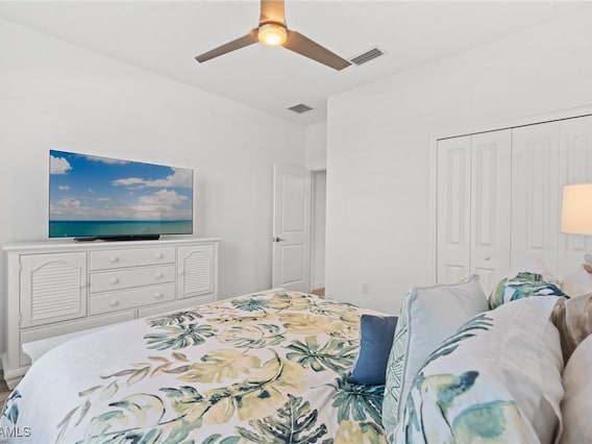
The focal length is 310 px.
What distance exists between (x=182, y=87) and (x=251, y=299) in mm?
2934

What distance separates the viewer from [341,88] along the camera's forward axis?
3.85 meters

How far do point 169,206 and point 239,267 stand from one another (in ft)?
4.69

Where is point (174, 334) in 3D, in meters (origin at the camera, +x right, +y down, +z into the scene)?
(-0.59, 0.55, 1.49)

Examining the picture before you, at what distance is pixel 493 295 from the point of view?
3.57ft

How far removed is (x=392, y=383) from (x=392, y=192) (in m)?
2.95

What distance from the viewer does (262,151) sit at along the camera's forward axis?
473cm

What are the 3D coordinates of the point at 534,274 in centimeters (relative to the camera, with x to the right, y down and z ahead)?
(89, 20, 117)

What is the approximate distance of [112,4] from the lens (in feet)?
7.79

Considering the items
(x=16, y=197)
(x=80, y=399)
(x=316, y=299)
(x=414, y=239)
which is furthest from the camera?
(x=414, y=239)

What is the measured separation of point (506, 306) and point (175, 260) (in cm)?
309

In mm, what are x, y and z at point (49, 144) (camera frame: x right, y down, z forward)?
(-2281, -718, 2825)

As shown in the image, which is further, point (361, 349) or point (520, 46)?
point (520, 46)

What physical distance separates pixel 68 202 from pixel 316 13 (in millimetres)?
2647

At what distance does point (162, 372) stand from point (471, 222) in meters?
2.95

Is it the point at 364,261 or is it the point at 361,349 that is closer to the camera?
the point at 361,349

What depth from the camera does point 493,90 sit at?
2887 millimetres

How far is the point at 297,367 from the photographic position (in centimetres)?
120

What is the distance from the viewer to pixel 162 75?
355 cm

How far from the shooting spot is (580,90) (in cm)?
248

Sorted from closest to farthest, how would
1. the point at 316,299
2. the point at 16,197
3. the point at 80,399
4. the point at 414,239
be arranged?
1. the point at 80,399
2. the point at 316,299
3. the point at 16,197
4. the point at 414,239

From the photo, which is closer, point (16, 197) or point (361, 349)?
point (361, 349)

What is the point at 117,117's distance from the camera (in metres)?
3.24
